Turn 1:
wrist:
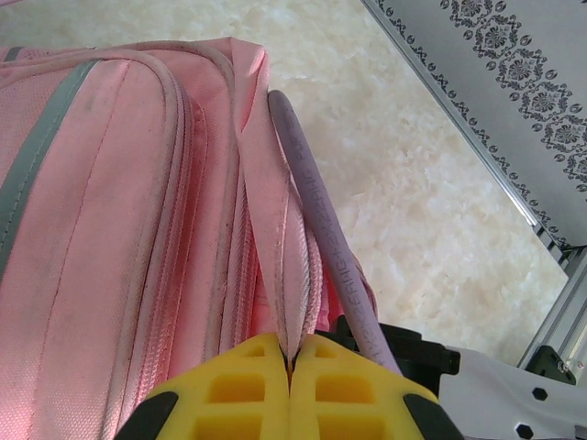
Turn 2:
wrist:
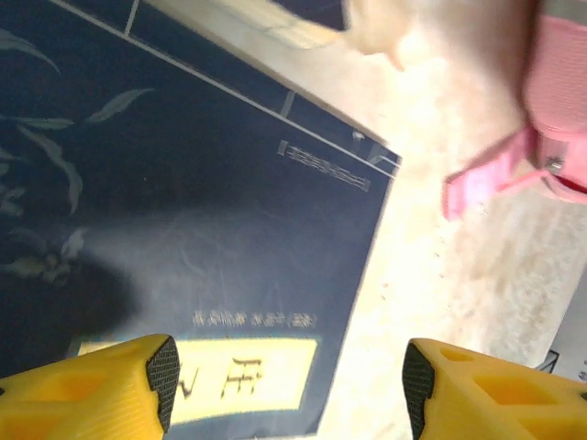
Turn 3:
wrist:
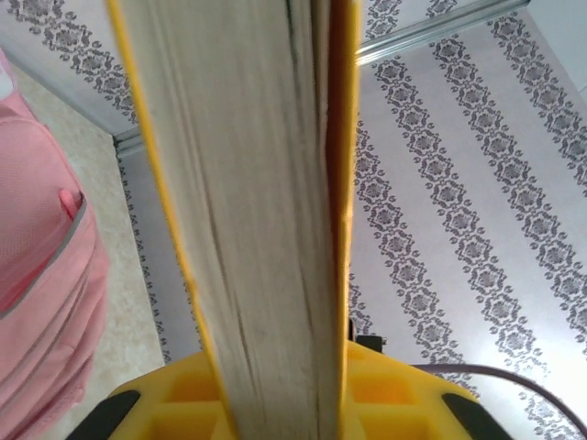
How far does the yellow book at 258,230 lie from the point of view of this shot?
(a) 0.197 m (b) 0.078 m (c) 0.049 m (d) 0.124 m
c
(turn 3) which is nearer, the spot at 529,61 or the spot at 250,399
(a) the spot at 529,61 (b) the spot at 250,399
b
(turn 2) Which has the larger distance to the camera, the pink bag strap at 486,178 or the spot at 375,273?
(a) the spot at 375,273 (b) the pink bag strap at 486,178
b
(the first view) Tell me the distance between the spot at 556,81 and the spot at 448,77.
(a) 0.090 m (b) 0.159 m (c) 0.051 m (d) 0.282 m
b
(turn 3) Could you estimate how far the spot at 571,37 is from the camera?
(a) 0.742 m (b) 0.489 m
a
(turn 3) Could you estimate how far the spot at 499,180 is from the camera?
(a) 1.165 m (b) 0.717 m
b
